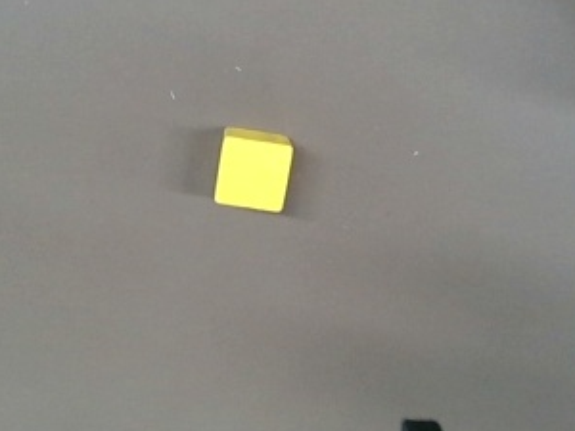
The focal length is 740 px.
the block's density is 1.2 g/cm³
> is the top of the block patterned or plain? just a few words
plain, no pattern
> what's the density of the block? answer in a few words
1.2 g/cm³
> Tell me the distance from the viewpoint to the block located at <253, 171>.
0.52 m.
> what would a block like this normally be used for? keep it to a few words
stacking and building
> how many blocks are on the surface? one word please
one
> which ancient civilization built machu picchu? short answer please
the inca
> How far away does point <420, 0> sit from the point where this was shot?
0.55 m.
